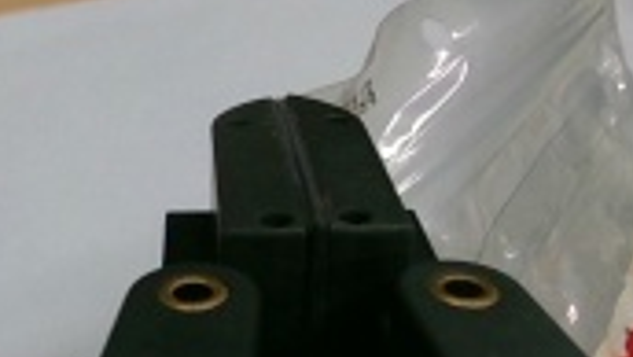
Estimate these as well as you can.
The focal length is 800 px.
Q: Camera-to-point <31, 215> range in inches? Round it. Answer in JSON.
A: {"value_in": 12}
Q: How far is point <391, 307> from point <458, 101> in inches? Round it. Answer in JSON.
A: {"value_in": 4}
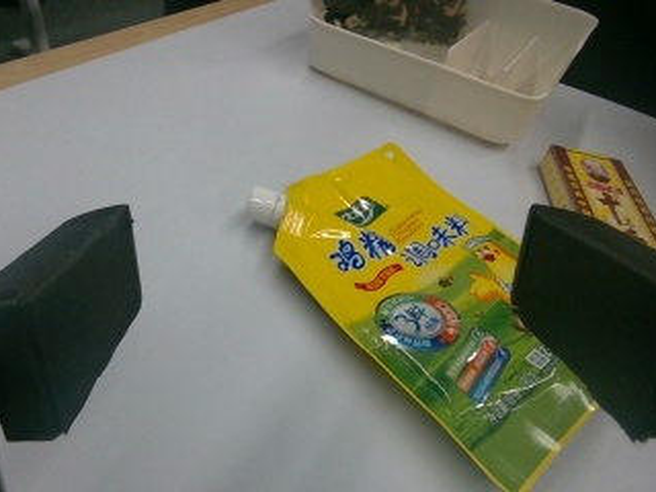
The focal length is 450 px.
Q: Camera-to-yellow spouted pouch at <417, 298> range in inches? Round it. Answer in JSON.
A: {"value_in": 9}
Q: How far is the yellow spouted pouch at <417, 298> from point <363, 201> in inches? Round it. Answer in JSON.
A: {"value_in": 3}
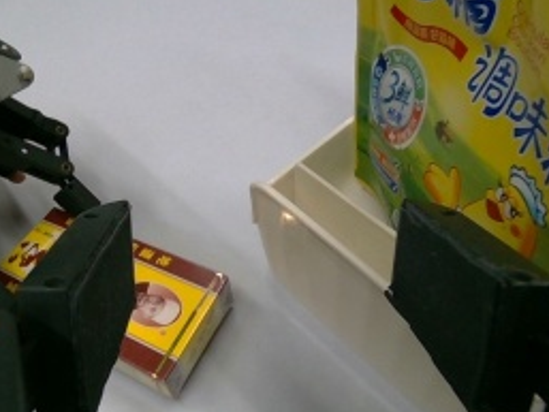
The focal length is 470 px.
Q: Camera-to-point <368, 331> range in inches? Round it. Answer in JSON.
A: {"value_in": 8}
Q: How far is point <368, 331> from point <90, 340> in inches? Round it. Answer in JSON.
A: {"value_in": 6}
